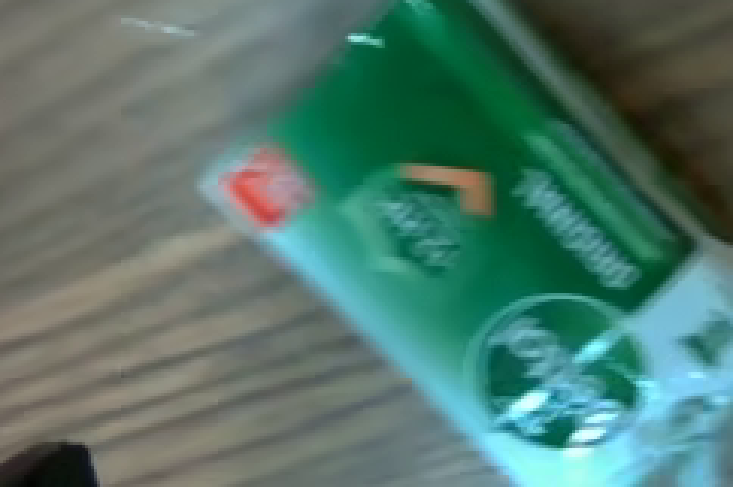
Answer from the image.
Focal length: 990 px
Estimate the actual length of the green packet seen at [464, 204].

0.086 m

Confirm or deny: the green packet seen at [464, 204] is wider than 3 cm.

yes

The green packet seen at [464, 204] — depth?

0.153 m

